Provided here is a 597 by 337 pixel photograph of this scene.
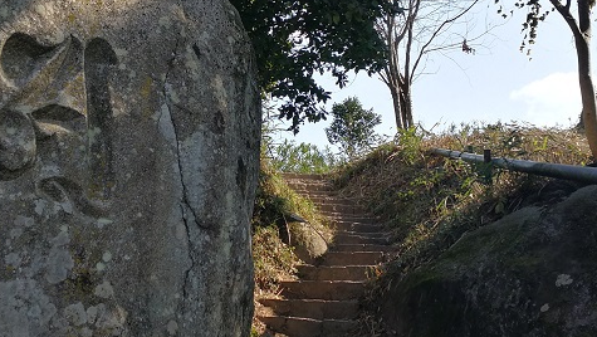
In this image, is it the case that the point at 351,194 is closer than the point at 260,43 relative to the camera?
No

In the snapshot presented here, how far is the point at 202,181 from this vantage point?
350 centimetres

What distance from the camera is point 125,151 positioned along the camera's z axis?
10.8 ft

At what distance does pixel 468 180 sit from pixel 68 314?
5.30m

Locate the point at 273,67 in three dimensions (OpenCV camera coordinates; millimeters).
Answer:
(-236, -940, 7038)

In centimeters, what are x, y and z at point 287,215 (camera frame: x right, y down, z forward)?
(-12, 49, 786)

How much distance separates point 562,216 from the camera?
459 cm

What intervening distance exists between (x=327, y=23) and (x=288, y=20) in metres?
0.38

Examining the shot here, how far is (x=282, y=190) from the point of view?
8422 mm

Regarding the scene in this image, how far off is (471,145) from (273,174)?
2451 mm

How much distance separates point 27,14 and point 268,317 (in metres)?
3.66

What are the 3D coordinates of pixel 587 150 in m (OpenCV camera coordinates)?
(3.07, -0.20, 8.30)

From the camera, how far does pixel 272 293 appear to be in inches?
265

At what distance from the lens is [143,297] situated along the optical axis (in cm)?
315

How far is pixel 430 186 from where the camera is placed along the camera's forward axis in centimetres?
850

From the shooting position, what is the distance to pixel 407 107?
1532 centimetres

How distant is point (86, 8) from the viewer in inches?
130

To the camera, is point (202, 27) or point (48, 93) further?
point (202, 27)

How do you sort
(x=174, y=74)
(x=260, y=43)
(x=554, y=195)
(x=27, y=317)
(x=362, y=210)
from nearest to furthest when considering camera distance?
(x=27, y=317) < (x=174, y=74) < (x=554, y=195) < (x=260, y=43) < (x=362, y=210)

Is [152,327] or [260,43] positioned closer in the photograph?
[152,327]

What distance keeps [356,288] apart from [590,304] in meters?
2.94

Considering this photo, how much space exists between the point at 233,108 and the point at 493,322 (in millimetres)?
2008

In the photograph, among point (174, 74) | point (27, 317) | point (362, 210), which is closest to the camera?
point (27, 317)
